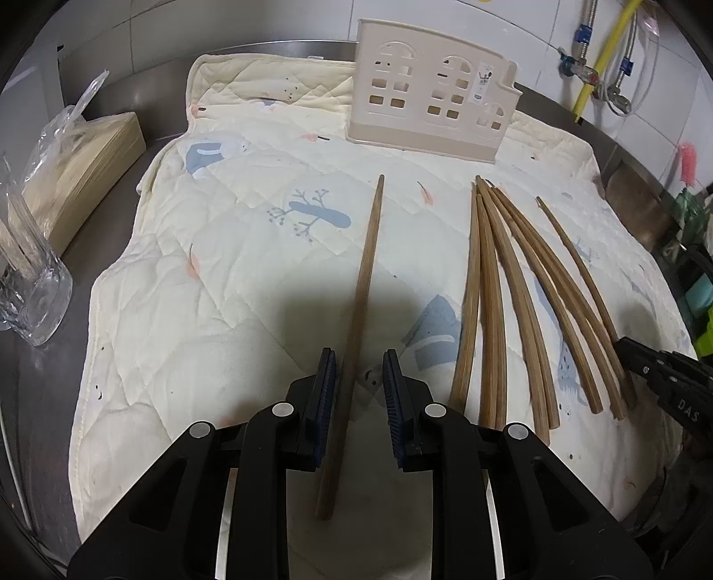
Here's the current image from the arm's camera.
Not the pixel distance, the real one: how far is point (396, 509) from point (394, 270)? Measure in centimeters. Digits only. 13.0
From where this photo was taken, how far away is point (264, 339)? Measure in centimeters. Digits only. 12.7
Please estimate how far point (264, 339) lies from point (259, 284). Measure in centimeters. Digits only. 3.4
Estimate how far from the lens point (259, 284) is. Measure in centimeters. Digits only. 14.6
